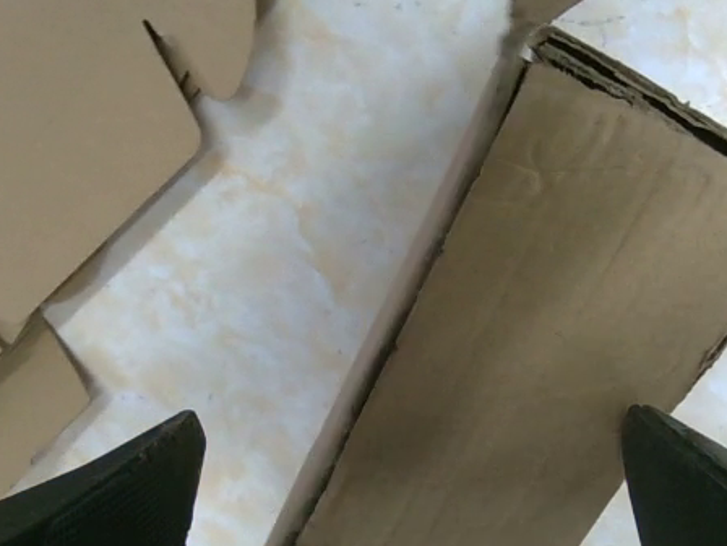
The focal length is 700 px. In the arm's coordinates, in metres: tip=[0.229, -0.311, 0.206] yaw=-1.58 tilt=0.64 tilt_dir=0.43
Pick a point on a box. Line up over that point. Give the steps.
Box: pixel (619, 221)
Spot straight below the gripper: (417, 425)
Gap right in the image ≈ 0.037 m
Gap up in the image ≈ 0.044 m
Image right, in the arm's axes = (cos(yaw), sin(yaw)) = (cos(-1.58), sin(-1.58)) = (-0.009, -1.000)
Image up, in the arm's axes = (-sin(yaw), cos(yaw)) = (1.000, -0.009)
Move = gap right · image right + gap up · image up = 0.037 · (-0.009, -1.000) + 0.044 · (1.000, -0.009) = (0.044, -0.037) m
Goal = tip + move = (0.229, -0.311) + (0.044, -0.037) = (0.273, -0.348) m
Distance to move = √(0.044² + (-0.037)²) = 0.057 m
Lined up already (within 0.02 m)? 0.057 ≥ 0.02, so no
